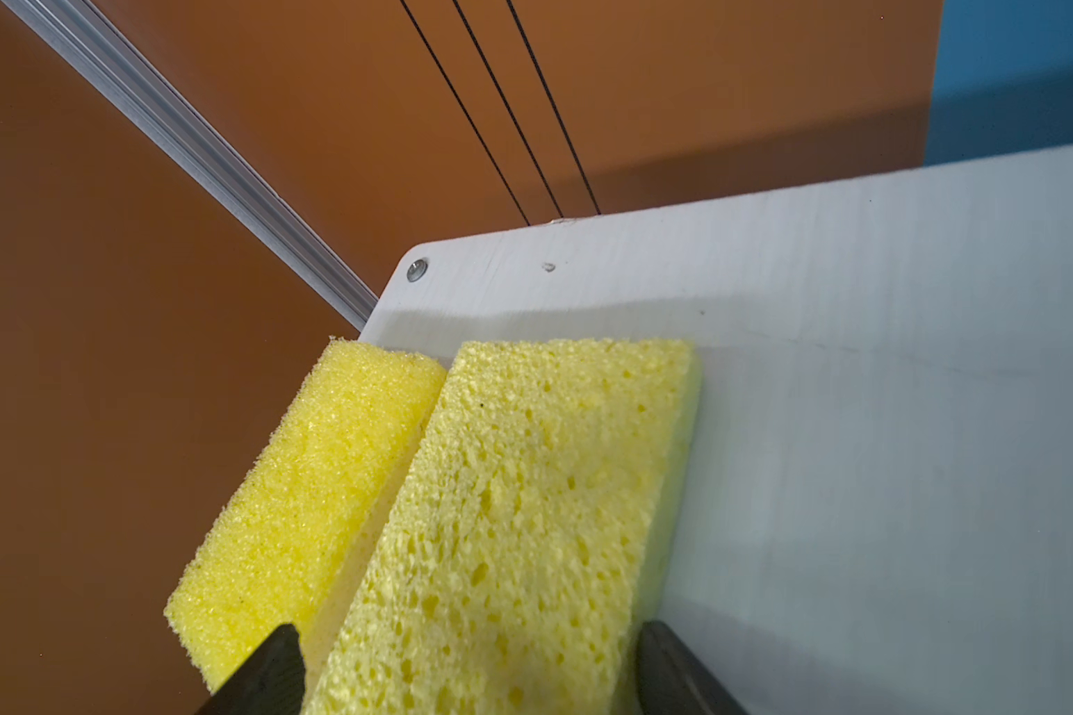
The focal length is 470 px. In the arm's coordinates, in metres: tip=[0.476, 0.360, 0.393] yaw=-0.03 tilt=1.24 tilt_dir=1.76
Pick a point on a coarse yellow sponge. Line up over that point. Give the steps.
Coarse yellow sponge: at (510, 525)
Where the gripper would land: (494, 658)
Offset right in the image ≈ 0.007 m
Offset up in the image ≈ 0.026 m
Image right, in the arm's axes = (cos(yaw), sin(yaw)) = (cos(-0.03), sin(-0.03)) = (1.000, -0.030)
Image up, in the arm's axes = (-sin(yaw), cos(yaw)) = (0.030, 1.000)
Move = offset right × image right + offset up × image up = 0.007 × (1.000, -0.030) + 0.026 × (0.030, 1.000) = (0.008, 0.026) m
Goal = tip + move = (0.476, 0.360) + (0.008, 0.026) = (0.484, 0.386) m
Length of the move = √(0.008² + 0.026²) = 0.027 m
Lined up already (within 0.02 m)? 0.027 ≥ 0.02, so no
